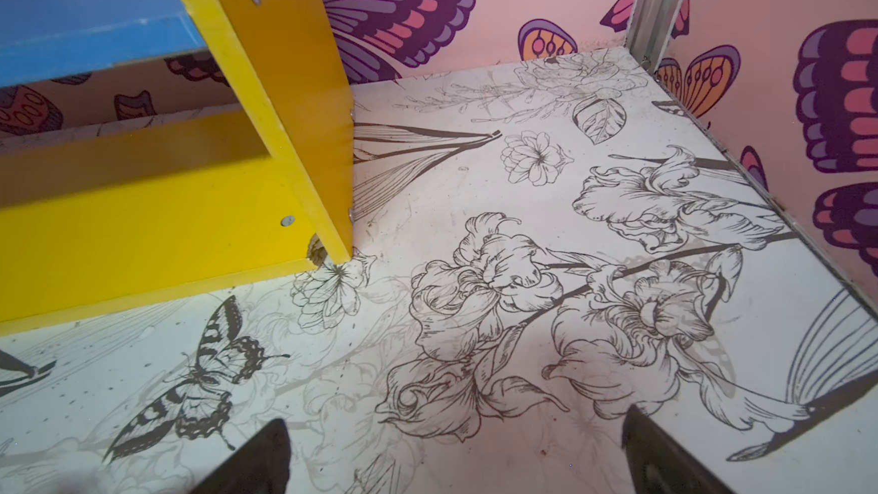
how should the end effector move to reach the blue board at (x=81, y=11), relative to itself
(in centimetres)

You'd move 13.1 centimetres to the left, 10.2 centimetres up and 8.2 centimetres forward.

